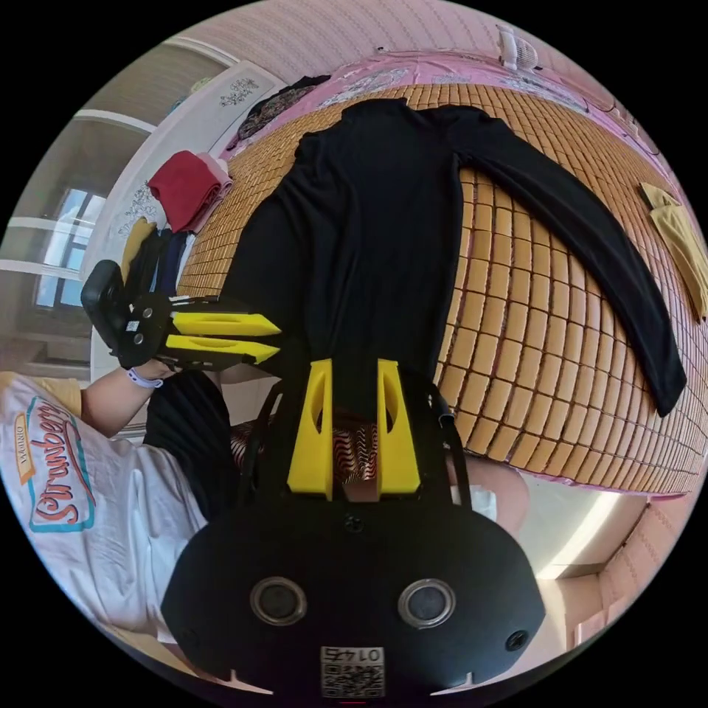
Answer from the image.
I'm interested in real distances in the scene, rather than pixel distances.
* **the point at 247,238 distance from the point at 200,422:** 39.7 cm.
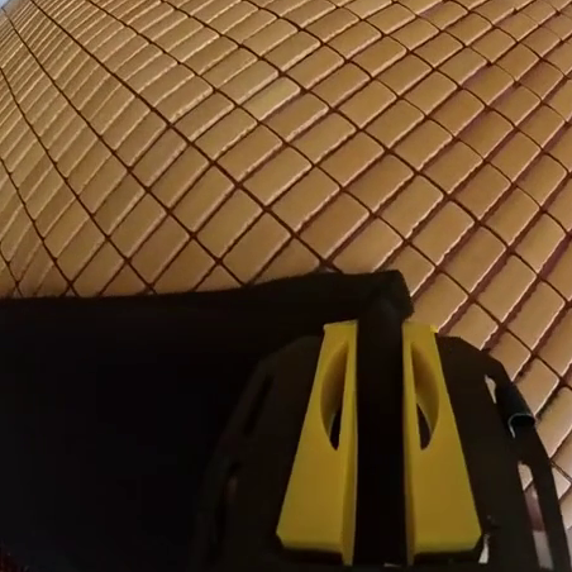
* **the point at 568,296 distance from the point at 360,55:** 20.8 cm.
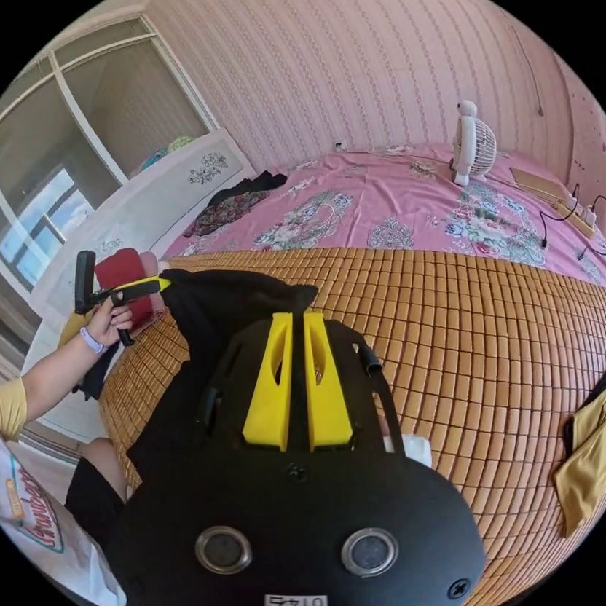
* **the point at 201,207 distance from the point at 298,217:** 95.9 cm.
